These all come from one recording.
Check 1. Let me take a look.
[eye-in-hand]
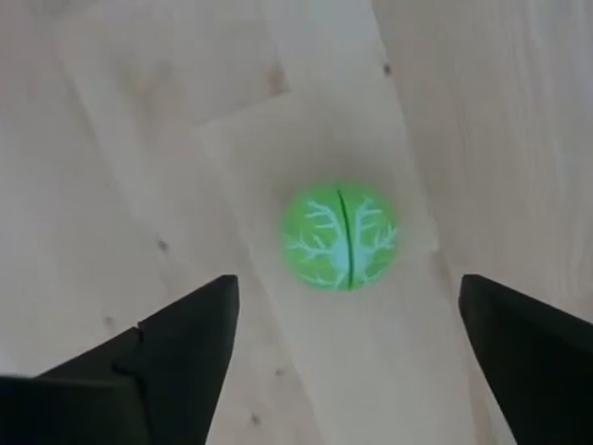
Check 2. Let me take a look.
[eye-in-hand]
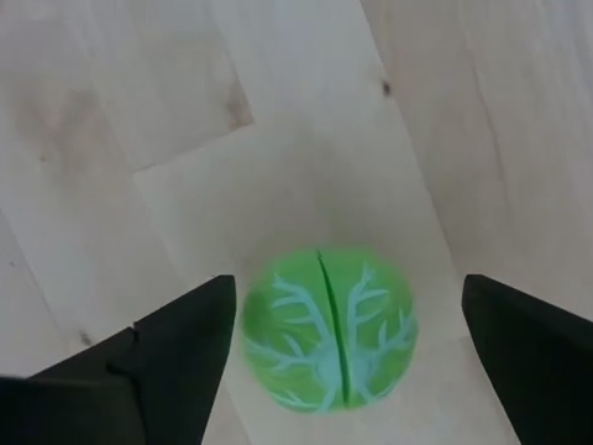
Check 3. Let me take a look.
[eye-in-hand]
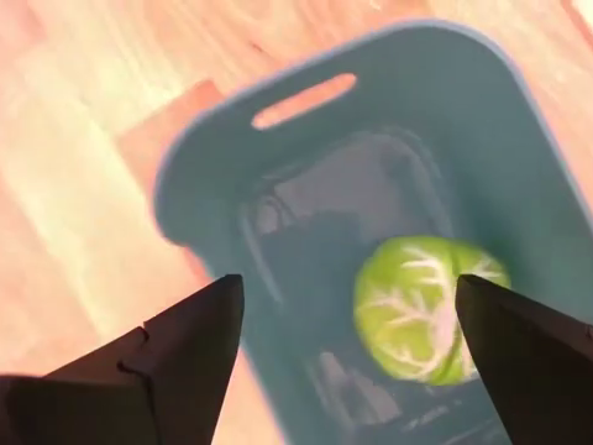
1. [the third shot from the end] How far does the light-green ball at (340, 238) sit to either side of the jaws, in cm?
left 0.1 centimeters
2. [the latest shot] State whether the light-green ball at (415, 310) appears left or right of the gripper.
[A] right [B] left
A
